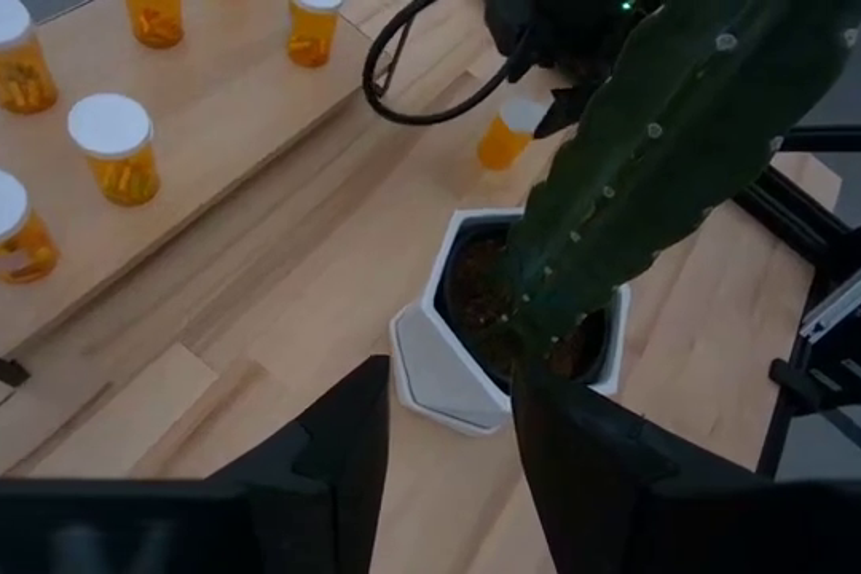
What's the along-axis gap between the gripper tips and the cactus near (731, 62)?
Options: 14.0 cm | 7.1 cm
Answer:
7.1 cm
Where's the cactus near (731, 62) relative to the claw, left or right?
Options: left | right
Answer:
right
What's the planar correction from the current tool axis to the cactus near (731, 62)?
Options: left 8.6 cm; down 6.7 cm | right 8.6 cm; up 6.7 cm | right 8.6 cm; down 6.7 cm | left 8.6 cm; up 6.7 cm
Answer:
right 8.6 cm; up 6.7 cm
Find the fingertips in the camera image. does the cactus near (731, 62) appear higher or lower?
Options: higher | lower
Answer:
higher
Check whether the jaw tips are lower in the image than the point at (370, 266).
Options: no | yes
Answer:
yes
